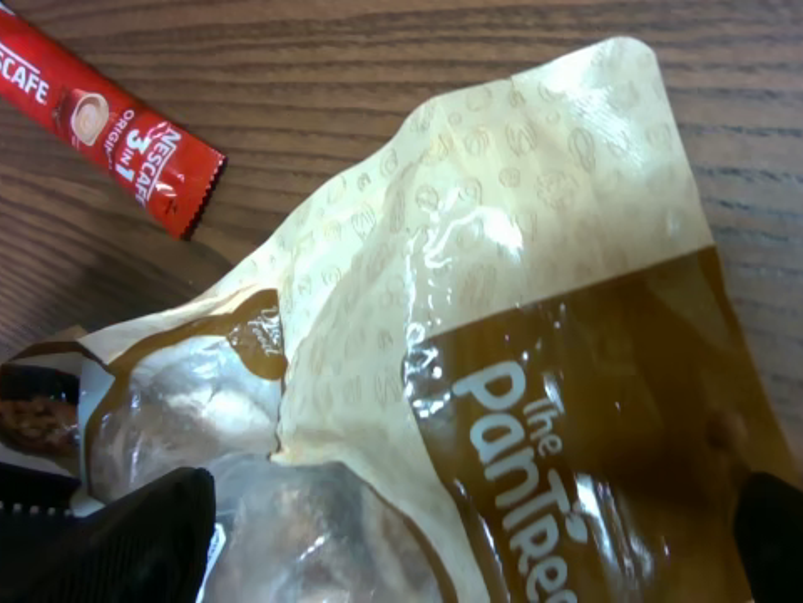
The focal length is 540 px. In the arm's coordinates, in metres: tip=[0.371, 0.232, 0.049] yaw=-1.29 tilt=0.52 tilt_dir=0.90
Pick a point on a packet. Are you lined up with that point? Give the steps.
Packet: pixel (161, 164)
Going straight down, the gripper lands at: (504, 468)
Gap right in the image: about -0.133 m
Gap up in the image: about 0.079 m
Image right, in the arm's axes = (cos(yaw), sin(yaw)) = (cos(-1.29), sin(-1.29)) = (0.277, -0.961)
Image up, in the arm's axes = (-sin(yaw), cos(yaw)) = (0.961, 0.277)
Move = gap right * image right + gap up * image up = -0.133 * (0.277, -0.961) + 0.079 * (0.961, 0.277) = (0.039, 0.150) m
New position = tip + move = (0.371, 0.232) + (0.039, 0.150) = (0.410, 0.382) m
Distance to move = sqrt(0.039^2 + 0.150^2) = 0.155 m
Lined up (within 0.02 m)? 0.155 >= 0.02, so no
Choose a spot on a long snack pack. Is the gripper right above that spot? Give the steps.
Long snack pack: pixel (467, 349)
Going straight down, the gripper lands at: (504, 468)
Gap right in the image: about -0.009 m
Gap up in the image: about 0.024 m
Image right, in the arm's axes = (cos(yaw), sin(yaw)) = (cos(-1.29), sin(-1.29)) = (0.277, -0.961)
Image up, in the arm's axes = (-sin(yaw), cos(yaw)) = (0.961, 0.277)
Move = gap right * image right + gap up * image up = -0.009 * (0.277, -0.961) + 0.024 * (0.961, 0.277) = (0.021, 0.015) m
New position = tip + move = (0.371, 0.232) + (0.021, 0.015) = (0.392, 0.247) m
Distance to move = sqrt(0.021^2 + 0.015^2) = 0.026 m
Lined up (within 0.02 m)? 0.026 >= 0.02, so no
